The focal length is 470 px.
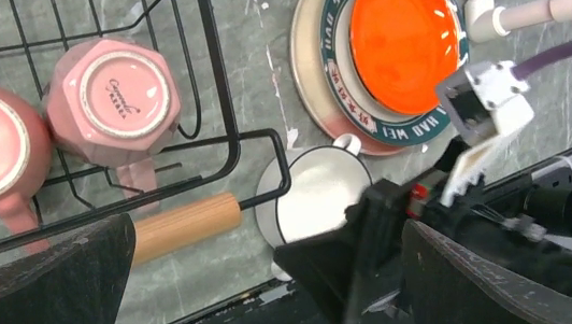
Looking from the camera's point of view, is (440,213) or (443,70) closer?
(440,213)

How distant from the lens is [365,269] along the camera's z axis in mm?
256

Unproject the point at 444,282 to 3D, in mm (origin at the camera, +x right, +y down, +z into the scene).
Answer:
(38, 29, 109)

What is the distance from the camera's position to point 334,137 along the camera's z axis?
469 mm

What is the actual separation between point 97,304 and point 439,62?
0.469 meters

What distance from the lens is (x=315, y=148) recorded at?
1.484 ft

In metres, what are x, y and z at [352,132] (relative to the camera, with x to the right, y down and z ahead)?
(0.067, -0.029, 0.472)

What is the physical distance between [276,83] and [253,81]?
0.082 ft

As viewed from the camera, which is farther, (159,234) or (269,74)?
(269,74)

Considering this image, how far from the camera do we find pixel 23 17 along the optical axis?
35.1cm

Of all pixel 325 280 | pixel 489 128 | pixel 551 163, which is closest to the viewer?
pixel 489 128

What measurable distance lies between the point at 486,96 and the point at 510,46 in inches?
17.49

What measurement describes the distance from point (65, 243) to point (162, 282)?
0.302m

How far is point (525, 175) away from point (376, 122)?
0.930ft

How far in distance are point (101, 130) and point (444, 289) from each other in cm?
20.0

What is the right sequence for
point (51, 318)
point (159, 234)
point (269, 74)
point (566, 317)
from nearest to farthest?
point (566, 317), point (51, 318), point (159, 234), point (269, 74)

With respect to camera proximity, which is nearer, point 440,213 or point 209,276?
point 440,213

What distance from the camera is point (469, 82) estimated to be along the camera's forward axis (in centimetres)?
23.9

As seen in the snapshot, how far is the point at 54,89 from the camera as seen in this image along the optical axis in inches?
9.76

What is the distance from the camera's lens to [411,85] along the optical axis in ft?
1.612

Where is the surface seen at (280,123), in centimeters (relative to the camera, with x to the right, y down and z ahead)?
(-0.6, -3.7, 45.3)

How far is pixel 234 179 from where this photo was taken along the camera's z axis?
16.94 inches

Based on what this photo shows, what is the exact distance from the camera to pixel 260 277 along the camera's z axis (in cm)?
44.1
